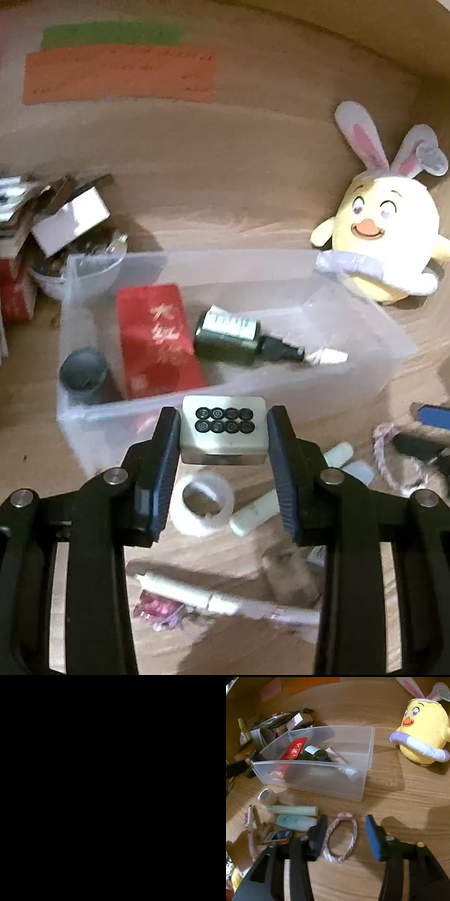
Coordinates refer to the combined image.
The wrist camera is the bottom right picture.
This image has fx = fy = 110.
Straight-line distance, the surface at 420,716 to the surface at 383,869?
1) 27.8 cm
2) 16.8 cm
1) 27.8 cm
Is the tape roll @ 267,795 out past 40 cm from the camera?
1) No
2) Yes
1) No
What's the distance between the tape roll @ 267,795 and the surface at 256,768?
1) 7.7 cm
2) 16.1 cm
1) 7.7 cm
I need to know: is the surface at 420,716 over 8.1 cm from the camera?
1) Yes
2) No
1) Yes
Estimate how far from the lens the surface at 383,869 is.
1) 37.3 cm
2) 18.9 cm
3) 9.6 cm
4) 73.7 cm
3) 9.6 cm
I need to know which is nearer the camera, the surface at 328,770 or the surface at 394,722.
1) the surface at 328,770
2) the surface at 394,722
1) the surface at 328,770
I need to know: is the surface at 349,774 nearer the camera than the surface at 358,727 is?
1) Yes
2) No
1) Yes
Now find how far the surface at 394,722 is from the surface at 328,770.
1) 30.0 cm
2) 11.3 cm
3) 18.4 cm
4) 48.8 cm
1) 30.0 cm
